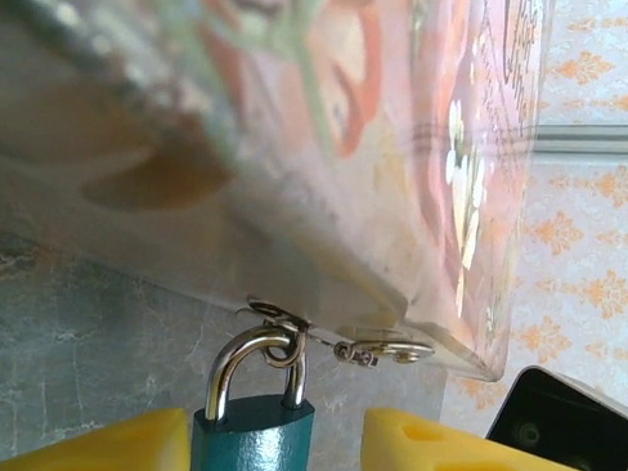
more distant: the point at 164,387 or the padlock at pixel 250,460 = The point at 164,387
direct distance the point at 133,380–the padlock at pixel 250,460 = 5.8 cm
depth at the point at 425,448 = 7.5 cm
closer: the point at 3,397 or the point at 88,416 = The point at 3,397
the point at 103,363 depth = 12.7 cm
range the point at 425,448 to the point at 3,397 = 8.7 cm
